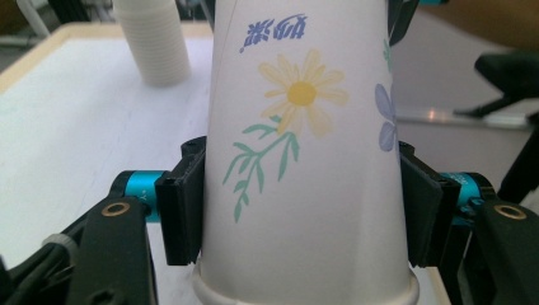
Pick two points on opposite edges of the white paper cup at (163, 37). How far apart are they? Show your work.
Physical size: about 6.7 cm
Opposite edges: (130, 45), (182, 33)
Size in the image = sqrt((182 - 130)^2 + (45 - 33)^2) = 53 px
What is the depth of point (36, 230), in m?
0.24
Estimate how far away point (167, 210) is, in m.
0.08
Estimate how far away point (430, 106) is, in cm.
143.1
